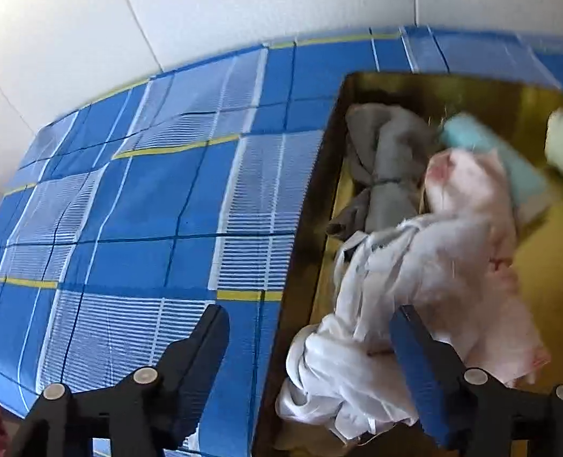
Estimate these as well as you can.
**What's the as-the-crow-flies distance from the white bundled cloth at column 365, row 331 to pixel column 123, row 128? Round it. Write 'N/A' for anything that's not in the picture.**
About 42 cm

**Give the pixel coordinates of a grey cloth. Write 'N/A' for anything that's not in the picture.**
column 386, row 166

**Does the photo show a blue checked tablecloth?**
Yes

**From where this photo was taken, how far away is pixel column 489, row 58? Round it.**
About 31 cm

